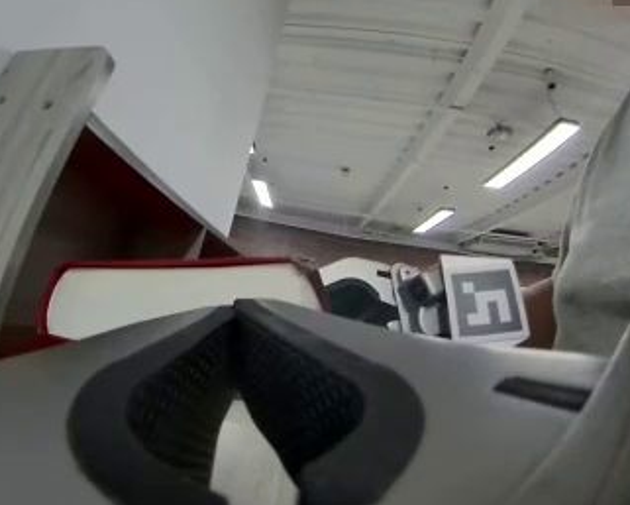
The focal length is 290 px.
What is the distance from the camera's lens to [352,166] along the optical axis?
144.41 inches

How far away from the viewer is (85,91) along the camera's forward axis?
0.419 ft

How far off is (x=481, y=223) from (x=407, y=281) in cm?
543.1

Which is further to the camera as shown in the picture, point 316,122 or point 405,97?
point 316,122

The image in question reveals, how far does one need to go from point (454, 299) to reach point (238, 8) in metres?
0.849

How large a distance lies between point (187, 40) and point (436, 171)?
3.576 meters

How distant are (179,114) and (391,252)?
5642 mm

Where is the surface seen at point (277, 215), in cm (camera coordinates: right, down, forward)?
(-70.7, -71.1, 581.1)

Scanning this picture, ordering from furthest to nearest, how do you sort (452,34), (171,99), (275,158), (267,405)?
(275,158)
(452,34)
(171,99)
(267,405)

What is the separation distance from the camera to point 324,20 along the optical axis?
155.5 centimetres

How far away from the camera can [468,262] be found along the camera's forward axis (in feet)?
0.824

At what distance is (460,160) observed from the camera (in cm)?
319.4

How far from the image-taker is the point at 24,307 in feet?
0.795

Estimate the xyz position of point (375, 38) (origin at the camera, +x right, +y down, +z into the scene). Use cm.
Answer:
(49.3, -136.1, 168.1)

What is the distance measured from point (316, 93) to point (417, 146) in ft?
3.776

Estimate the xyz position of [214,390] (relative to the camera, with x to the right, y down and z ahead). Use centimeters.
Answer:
(-3.1, 4.9, 9.9)

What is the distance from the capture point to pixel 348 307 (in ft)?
0.965

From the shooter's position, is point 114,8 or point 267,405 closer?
point 267,405

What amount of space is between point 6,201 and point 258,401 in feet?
0.573

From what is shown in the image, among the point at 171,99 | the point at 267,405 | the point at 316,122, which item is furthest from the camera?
the point at 316,122

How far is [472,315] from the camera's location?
0.238 metres

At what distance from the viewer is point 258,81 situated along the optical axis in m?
0.997
